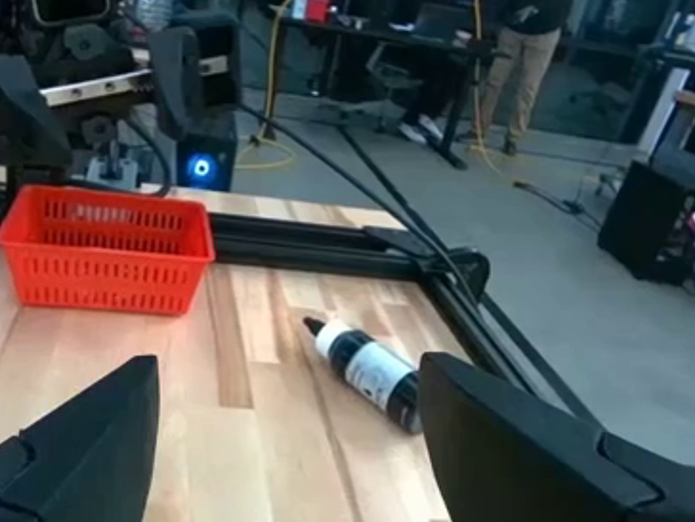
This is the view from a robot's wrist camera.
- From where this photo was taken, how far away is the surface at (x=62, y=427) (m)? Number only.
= 0.071
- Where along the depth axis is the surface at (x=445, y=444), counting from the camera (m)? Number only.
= 0.100
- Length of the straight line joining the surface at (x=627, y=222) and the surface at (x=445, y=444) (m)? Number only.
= 3.576
